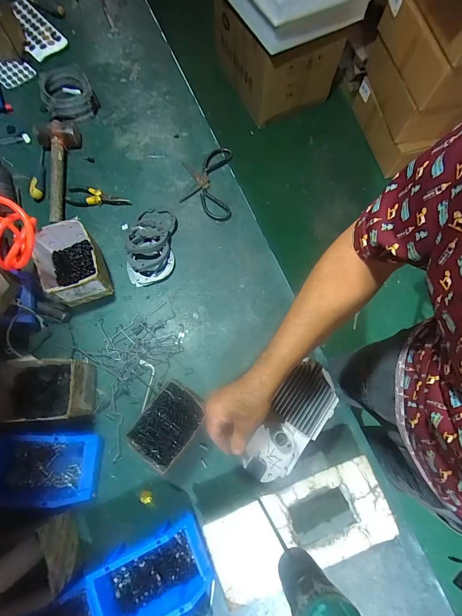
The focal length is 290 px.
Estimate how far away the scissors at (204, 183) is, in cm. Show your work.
Opposite edges: (219, 147), (219, 222)
Real size across the line of sight ~ 19.4 cm
Apparent size = 222 - 147 = 75 px
Distance = focal length * real size / apparent size = 290 * 19.4 / 75 = 75.0 cm
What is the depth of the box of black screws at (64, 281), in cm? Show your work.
Opposite edges: (56, 222), (83, 304)
Real size across the line of sight ~ 19.0 cm
Apparent size = sqrt((83 - 56)**2 + (304 - 222)**2) = 86 px
Distance = focal length * real size / apparent size = 290 * 19.0 / 86 = 64.1 cm
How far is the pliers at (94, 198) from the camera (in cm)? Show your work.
Opposite edges: (66, 202), (129, 199)
Real size across the line of sight ~ 15.6 cm
Apparent size = sqrt((129 - 66)**2 + (202 - 199)**2) = 63 px
Distance = focal length * real size / apparent size = 290 * 15.6 / 63 = 71.8 cm
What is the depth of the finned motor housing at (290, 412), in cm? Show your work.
Opposite edges: (327, 371), (253, 476)
Real size across the line of sight ~ 22.5 cm
Apparent size = sqrt((327 - 253)**2 + (476 - 371)**2) = 128 px
Distance = focal length * real size / apparent size = 290 * 22.5 / 128 = 51.0 cm
